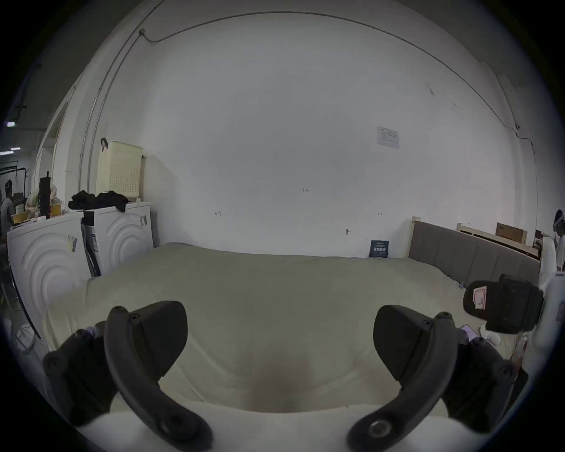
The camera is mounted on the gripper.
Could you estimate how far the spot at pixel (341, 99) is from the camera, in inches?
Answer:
39.8
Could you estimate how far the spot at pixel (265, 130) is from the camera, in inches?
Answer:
42.5
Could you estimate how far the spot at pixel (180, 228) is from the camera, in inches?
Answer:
48.0
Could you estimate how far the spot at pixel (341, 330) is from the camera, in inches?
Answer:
17.7
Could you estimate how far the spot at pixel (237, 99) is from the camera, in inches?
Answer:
40.5
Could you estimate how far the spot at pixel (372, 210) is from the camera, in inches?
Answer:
45.6
